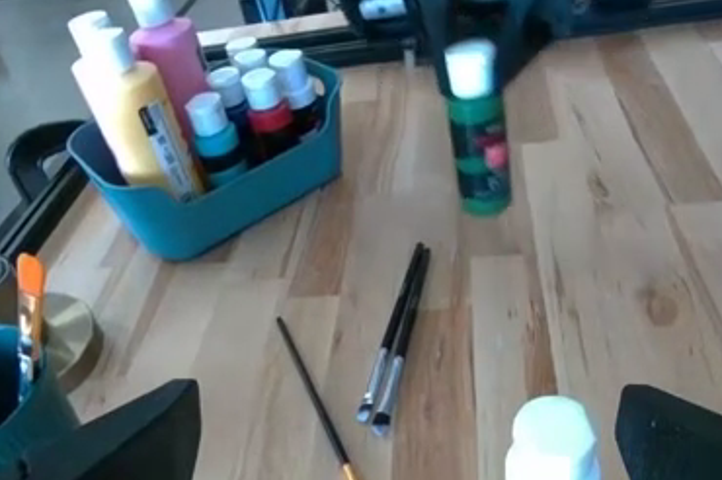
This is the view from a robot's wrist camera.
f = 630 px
Query: A person stands in front of the camera, facing it. Which of their hands, right or left, is nearer to the green bottle at [475, 104]?
A. right B. left
Result: B
Query: Moving at the same steady speed straight from the camera, which could the gripper reach first, the green bottle at [475, 104] or the white-capped bottle at [553, 473]?
A. the green bottle B. the white-capped bottle
Result: B
